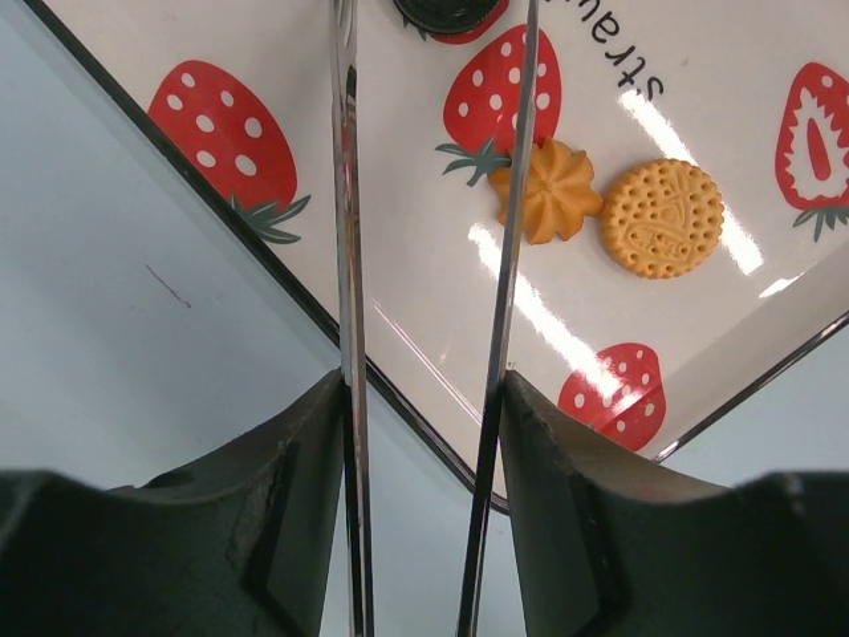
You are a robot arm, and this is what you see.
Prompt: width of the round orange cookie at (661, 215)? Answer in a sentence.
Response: The round orange cookie at (661, 215) is roughly 0.048 m across.

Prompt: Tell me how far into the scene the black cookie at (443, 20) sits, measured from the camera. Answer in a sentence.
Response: The black cookie at (443, 20) appears at a camera distance of 0.193 m.

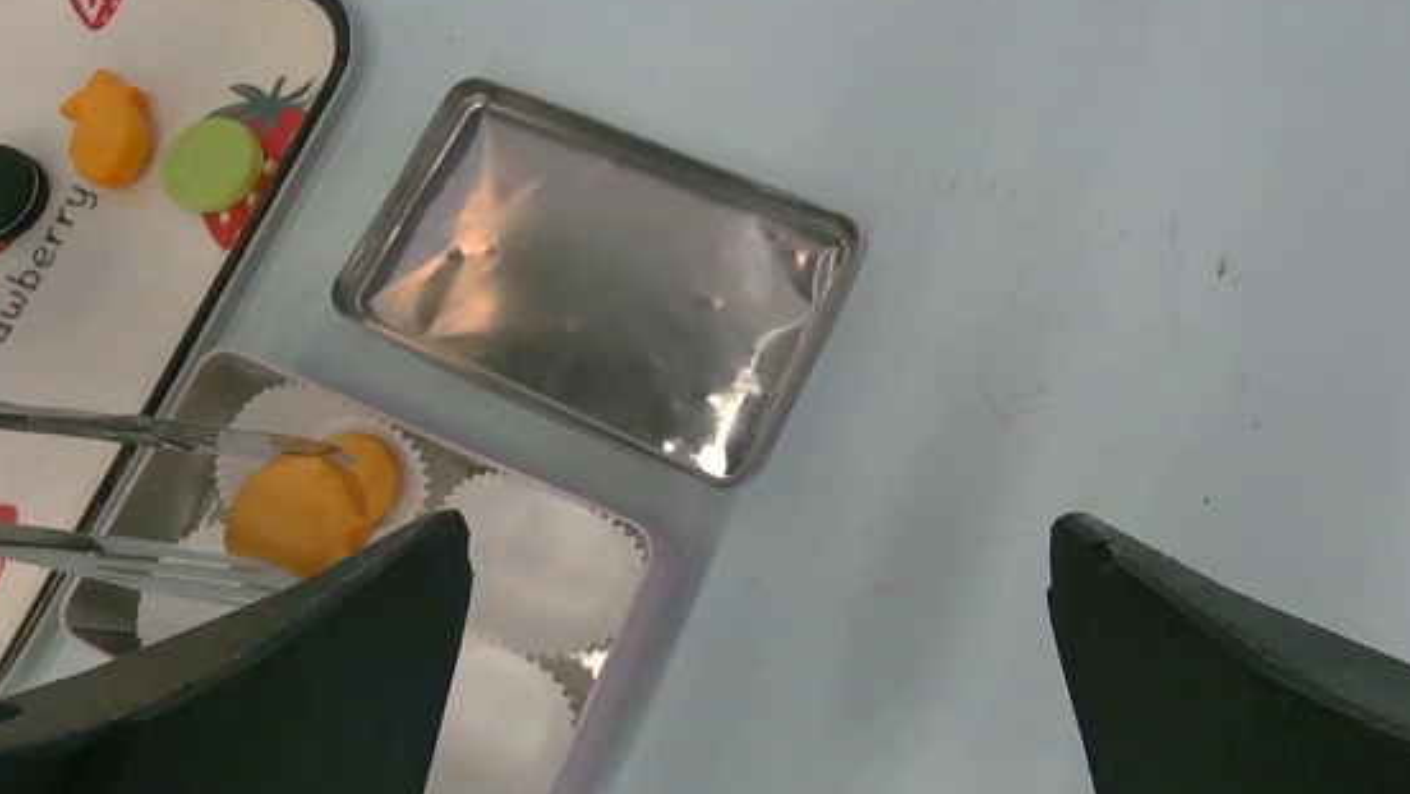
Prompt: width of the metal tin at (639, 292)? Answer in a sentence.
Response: The metal tin at (639, 292) is roughly 0.118 m across.

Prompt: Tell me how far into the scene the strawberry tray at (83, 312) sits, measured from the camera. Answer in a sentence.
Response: The strawberry tray at (83, 312) appears at a camera distance of 0.429 m.

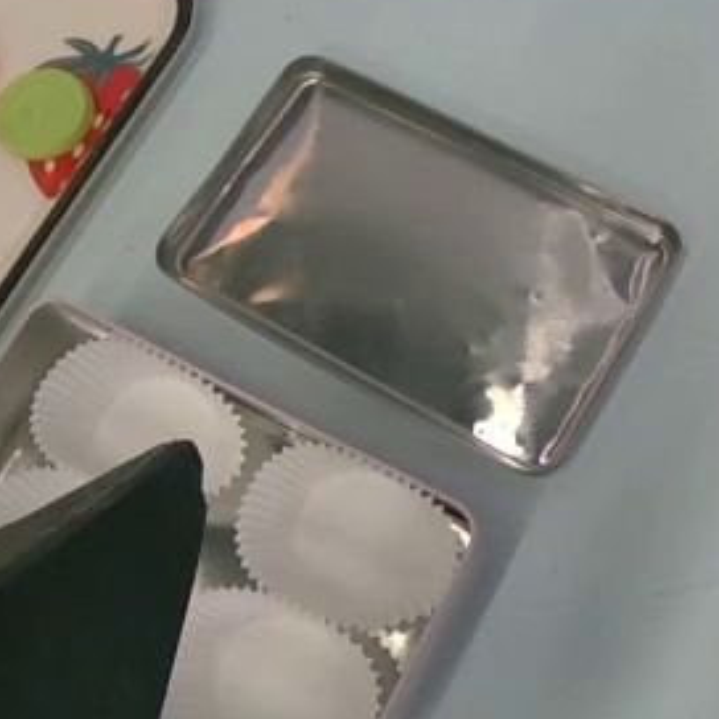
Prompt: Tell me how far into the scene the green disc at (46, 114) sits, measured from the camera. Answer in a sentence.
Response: The green disc at (46, 114) appears at a camera distance of 0.456 m.

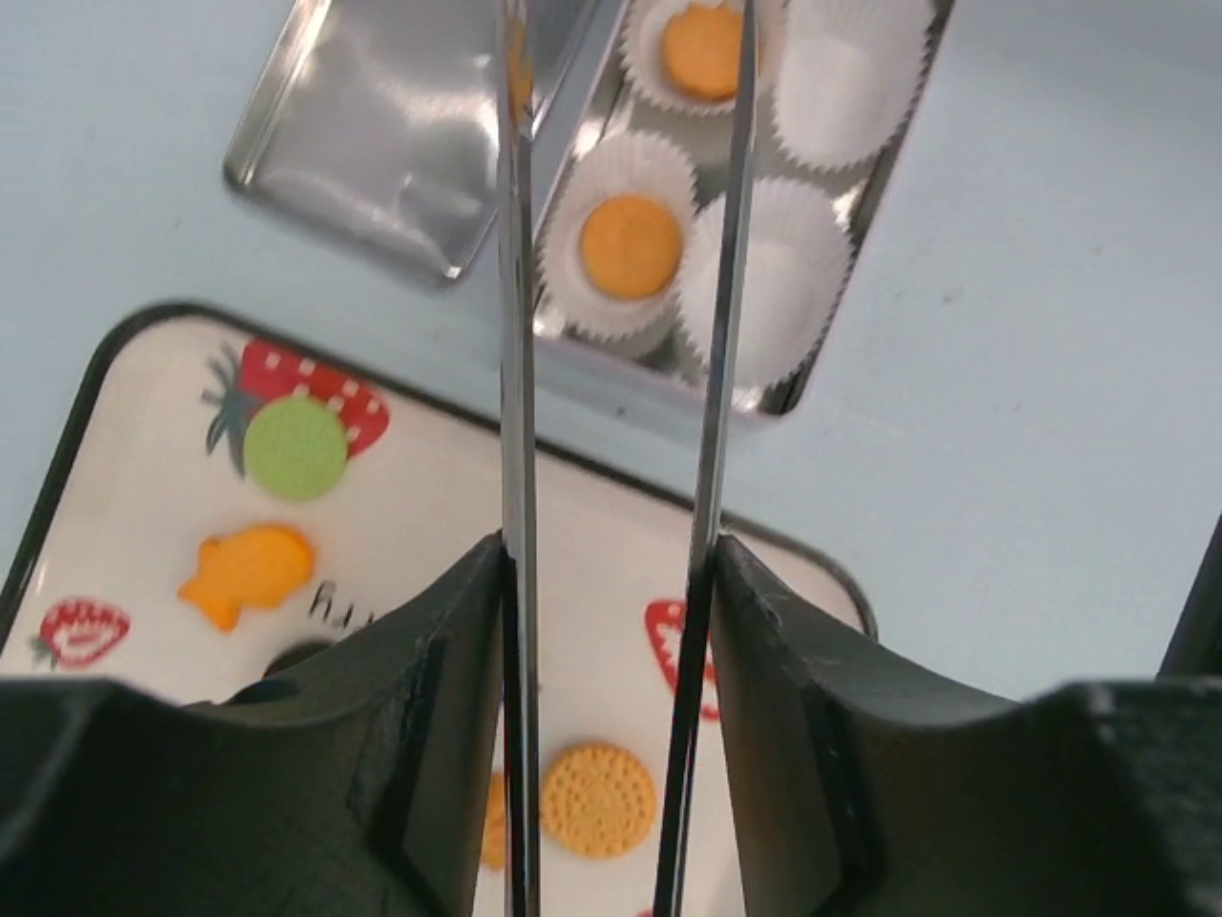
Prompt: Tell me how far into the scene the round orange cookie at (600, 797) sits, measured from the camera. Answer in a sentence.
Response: The round orange cookie at (600, 797) appears at a camera distance of 0.306 m.

